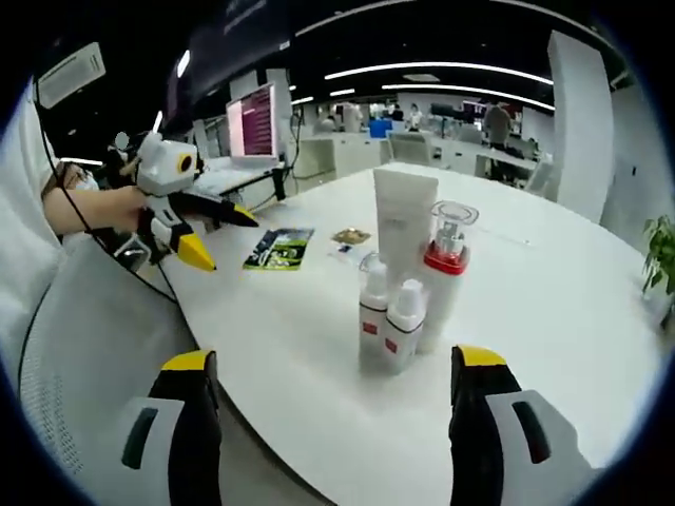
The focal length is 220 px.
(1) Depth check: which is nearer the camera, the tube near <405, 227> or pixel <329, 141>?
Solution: The tube near <405, 227> is closer to the camera.
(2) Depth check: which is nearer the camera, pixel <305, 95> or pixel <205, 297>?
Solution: Pixel <205, 297> is closer to the camera.
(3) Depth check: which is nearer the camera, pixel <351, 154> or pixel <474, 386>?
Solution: Pixel <474, 386> is closer to the camera.
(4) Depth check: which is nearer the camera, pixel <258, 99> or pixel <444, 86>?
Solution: Pixel <258, 99> is closer to the camera.
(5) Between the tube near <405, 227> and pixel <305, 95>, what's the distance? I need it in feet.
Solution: It's about 19.1 ft.
